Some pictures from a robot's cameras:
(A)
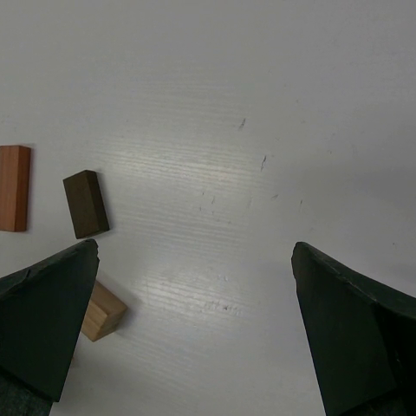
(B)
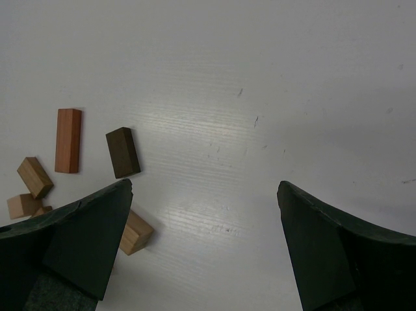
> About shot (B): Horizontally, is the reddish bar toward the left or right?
left
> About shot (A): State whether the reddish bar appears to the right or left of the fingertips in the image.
left
